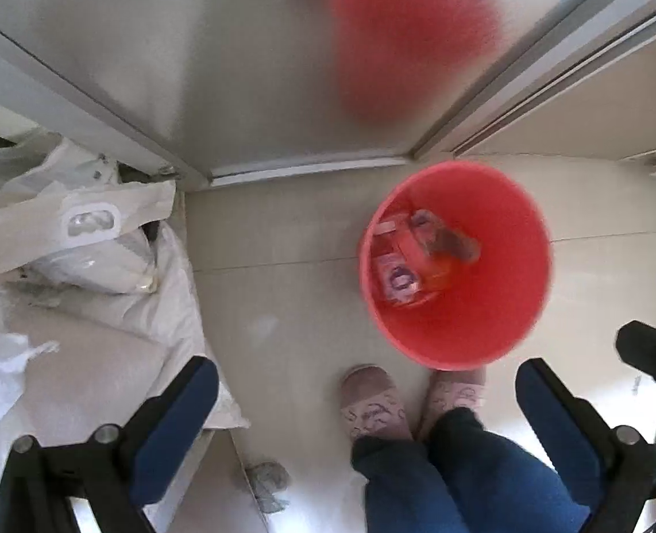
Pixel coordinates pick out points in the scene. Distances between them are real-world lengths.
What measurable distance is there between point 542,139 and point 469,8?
343mm

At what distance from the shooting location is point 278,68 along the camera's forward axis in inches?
7.57

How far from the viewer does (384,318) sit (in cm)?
43.8

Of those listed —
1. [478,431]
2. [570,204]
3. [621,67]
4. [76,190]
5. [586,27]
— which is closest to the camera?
[586,27]

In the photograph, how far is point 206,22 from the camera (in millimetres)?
131

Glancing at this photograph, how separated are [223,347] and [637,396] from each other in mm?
932

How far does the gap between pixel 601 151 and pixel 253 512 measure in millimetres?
893

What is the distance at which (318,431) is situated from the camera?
0.534 m

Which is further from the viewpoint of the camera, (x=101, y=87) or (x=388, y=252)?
(x=388, y=252)

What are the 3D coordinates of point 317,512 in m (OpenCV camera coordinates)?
(-0.032, 0.462, 0.542)

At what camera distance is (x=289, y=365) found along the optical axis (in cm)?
52.6

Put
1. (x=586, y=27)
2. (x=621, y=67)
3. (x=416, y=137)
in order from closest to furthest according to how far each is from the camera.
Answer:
(x=586, y=27)
(x=621, y=67)
(x=416, y=137)

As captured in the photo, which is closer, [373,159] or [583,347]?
[373,159]

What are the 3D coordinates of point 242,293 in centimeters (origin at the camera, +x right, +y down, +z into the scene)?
(-12.9, 4.1, 51.6)

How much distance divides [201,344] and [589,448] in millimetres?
411

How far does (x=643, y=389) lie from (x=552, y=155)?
64.1cm

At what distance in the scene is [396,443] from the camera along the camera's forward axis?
475 mm

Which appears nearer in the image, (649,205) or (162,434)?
(162,434)

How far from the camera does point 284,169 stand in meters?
0.448

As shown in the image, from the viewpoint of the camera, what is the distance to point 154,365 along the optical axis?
1.185 feet

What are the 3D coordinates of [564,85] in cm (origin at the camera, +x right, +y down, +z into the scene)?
(18.7, -14.6, 20.6)

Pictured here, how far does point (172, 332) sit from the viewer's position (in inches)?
15.12

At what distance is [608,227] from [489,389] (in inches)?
16.01
